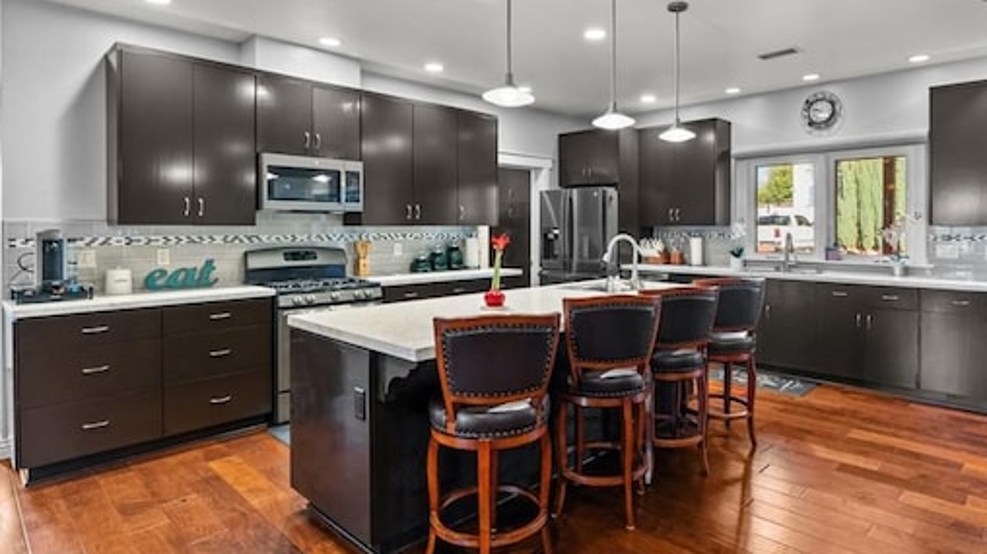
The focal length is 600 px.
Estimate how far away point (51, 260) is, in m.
3.443
